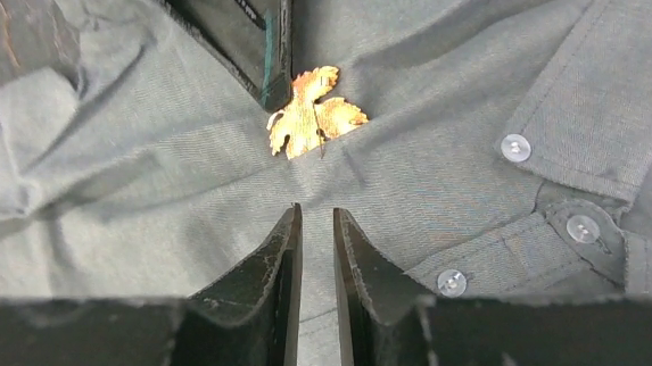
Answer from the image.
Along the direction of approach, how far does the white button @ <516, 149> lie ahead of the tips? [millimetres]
Around 40 millimetres.

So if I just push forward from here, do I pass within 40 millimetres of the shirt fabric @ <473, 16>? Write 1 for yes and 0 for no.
0

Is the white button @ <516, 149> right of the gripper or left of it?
Right.

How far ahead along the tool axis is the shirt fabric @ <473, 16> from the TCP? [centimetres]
Around 9.1 centimetres.

